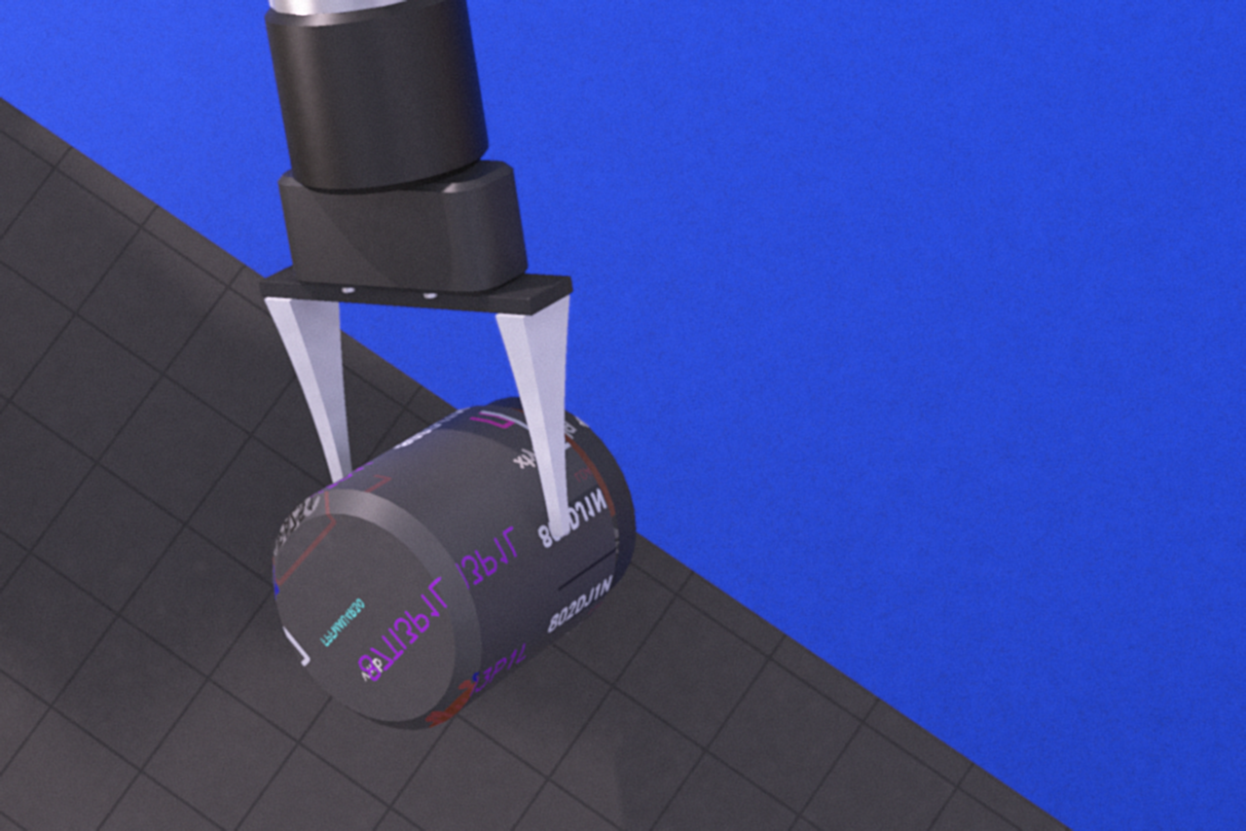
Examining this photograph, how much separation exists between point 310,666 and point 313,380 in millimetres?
96

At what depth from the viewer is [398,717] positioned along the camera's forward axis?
37.70 inches

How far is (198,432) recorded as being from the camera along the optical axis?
1114 millimetres

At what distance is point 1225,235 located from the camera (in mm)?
1906

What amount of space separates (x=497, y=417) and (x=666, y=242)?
3.050 ft

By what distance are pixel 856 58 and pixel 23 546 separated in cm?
95.7

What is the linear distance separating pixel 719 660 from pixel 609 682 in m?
0.04

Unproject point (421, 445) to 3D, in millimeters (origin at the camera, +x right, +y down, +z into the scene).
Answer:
(-67, 10, 972)

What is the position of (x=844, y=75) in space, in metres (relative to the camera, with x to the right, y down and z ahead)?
(0.146, -0.225, 1.933)

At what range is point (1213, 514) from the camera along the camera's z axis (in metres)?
1.87

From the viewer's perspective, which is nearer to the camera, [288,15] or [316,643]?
[288,15]

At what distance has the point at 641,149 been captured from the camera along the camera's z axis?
1.92 m

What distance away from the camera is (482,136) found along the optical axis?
0.93 meters

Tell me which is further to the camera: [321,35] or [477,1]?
[477,1]

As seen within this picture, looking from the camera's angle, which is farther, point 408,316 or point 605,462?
point 408,316

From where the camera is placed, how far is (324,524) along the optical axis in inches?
37.20

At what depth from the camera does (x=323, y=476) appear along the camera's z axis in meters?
1.11
